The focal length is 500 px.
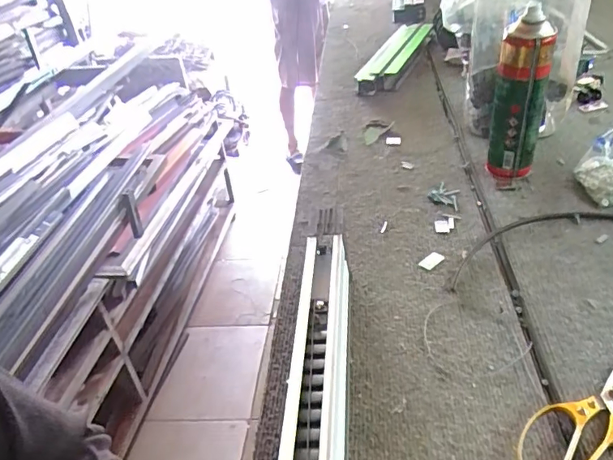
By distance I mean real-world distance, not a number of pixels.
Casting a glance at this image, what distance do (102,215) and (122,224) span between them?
50 mm

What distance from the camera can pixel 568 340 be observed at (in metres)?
0.451

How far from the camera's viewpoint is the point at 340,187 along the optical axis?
0.734 m

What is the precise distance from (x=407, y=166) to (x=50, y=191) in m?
0.936

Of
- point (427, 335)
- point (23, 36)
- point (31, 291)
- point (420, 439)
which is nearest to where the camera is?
point (420, 439)

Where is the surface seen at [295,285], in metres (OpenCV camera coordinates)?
(-0.012, 0.064, 0.571)

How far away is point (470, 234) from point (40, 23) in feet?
7.965

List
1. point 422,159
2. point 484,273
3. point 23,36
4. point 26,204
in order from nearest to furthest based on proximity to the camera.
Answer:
point 484,273 → point 422,159 → point 26,204 → point 23,36

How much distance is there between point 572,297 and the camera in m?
0.494

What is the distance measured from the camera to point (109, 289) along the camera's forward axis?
1.415 metres

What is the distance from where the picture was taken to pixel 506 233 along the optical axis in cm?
58.1

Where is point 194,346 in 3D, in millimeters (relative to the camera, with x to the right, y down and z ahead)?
(-413, 436, 1871)

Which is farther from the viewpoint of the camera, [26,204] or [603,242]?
[26,204]

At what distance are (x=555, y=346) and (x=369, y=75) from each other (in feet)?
2.291

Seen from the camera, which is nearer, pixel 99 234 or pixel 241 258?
pixel 99 234

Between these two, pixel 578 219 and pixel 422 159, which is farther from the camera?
pixel 422 159

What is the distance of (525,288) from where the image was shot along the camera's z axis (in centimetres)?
51.3

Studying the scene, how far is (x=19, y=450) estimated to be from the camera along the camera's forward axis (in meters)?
0.281

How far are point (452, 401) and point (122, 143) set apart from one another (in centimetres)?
154.1

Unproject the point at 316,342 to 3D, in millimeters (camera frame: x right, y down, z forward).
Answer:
(9, 92, 402)

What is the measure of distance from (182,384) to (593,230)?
1481 millimetres

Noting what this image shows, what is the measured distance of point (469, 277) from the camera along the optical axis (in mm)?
540

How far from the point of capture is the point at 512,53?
0.614m
